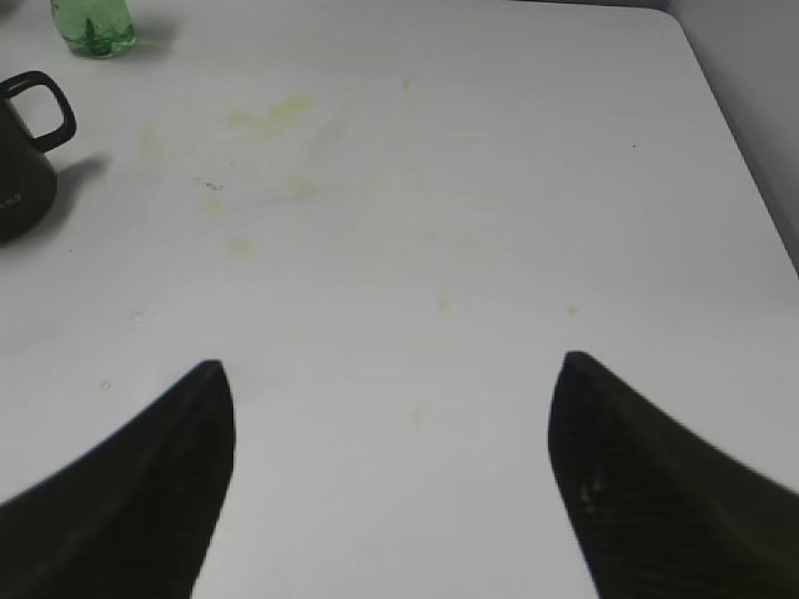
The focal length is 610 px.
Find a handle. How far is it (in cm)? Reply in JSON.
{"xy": [29, 80], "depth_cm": 38.7}
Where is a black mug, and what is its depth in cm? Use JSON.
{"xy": [29, 186], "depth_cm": 39.2}
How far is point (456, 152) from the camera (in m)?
0.475
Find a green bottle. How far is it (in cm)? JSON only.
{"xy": [95, 28], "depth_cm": 51.7}
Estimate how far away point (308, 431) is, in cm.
32.8
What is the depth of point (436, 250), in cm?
41.1
